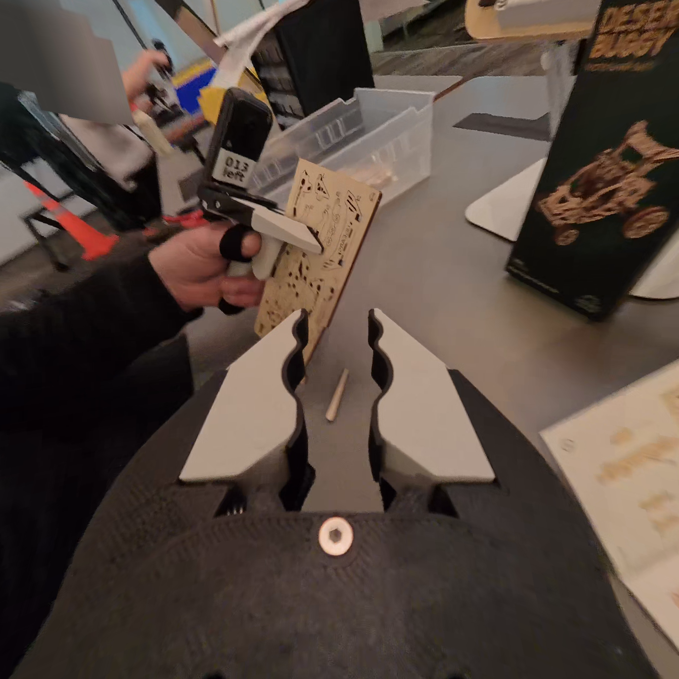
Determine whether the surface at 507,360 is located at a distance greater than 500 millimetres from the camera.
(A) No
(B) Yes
(A) No
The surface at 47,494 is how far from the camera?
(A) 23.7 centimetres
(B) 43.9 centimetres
(A) 23.7 centimetres
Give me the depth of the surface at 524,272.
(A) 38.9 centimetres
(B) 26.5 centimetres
(B) 26.5 centimetres
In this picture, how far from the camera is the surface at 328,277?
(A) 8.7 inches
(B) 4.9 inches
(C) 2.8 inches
(A) 8.7 inches
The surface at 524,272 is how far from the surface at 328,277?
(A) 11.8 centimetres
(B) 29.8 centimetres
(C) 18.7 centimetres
(C) 18.7 centimetres
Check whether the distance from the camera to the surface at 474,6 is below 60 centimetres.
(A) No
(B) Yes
(B) Yes
